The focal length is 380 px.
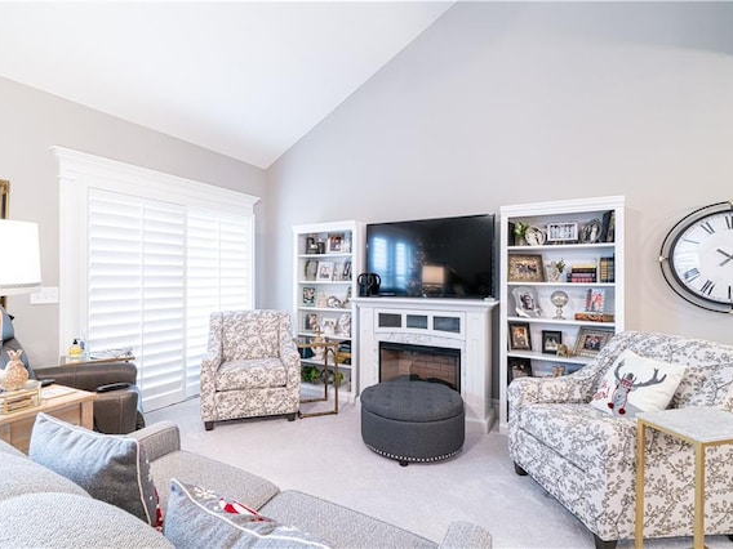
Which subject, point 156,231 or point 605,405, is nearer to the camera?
point 605,405

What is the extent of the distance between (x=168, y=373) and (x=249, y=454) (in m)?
1.51

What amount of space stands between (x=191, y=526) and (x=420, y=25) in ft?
14.1

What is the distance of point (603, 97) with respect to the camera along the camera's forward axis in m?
3.07

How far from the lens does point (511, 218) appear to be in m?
3.27

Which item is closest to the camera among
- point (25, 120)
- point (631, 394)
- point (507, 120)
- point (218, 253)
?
point (631, 394)

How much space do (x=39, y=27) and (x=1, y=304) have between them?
1.87m

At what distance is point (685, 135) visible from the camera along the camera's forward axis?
9.23 ft

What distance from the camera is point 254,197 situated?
15.0 feet

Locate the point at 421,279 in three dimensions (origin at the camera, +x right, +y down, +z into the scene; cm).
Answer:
(53, 4, 360)

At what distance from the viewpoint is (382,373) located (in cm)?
369

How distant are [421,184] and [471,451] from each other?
8.13 feet

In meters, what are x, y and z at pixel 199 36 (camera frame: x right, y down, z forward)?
(-1.29, -1.83, 2.88)

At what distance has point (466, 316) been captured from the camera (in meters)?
3.24

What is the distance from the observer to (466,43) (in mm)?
3611

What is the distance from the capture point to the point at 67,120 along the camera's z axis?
9.69ft

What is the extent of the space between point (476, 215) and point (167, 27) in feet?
9.26

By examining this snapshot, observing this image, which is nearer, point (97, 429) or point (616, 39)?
point (97, 429)

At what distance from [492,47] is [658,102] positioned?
1.47 m

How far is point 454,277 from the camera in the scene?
3.44 metres

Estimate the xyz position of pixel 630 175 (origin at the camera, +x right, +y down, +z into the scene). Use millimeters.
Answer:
(2091, -781, 2980)

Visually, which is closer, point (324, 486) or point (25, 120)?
point (324, 486)

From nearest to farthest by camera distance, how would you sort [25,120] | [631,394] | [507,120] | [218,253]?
[631,394] < [25,120] < [507,120] < [218,253]
